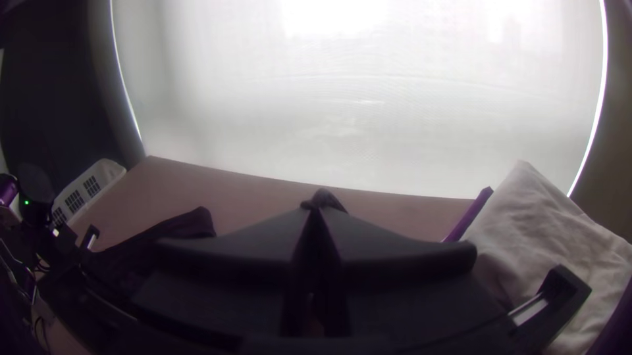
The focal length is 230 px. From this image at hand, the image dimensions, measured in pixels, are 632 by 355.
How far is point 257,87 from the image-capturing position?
58.5 centimetres

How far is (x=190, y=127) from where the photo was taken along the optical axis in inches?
29.16

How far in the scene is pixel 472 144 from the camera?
45.2 centimetres

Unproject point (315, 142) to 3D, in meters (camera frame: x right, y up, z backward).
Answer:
(-0.002, 0.022, -0.600)

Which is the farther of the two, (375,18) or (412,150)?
(412,150)

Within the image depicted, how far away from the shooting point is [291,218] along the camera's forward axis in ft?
0.247

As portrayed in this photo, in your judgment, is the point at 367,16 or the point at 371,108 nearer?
the point at 367,16

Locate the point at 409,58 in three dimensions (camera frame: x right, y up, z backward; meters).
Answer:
(0.201, 0.199, -0.430)

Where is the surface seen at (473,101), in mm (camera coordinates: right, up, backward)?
(354, 111, -412)

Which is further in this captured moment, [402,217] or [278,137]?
[278,137]

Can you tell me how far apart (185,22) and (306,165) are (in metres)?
0.607

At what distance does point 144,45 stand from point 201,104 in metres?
0.415

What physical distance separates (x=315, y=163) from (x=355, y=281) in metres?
0.593

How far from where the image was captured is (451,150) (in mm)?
479

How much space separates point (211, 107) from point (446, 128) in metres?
0.675

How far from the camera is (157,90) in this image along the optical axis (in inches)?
28.29

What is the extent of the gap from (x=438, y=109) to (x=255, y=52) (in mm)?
475

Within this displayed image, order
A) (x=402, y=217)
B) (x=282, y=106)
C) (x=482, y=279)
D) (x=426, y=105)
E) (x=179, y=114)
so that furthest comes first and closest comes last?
(x=179, y=114), (x=282, y=106), (x=426, y=105), (x=402, y=217), (x=482, y=279)

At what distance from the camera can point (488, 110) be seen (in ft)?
1.325

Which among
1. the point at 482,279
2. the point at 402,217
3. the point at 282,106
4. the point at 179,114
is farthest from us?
the point at 179,114

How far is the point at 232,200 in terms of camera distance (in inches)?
18.25

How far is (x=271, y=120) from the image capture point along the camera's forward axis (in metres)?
0.617

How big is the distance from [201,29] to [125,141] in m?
1.031
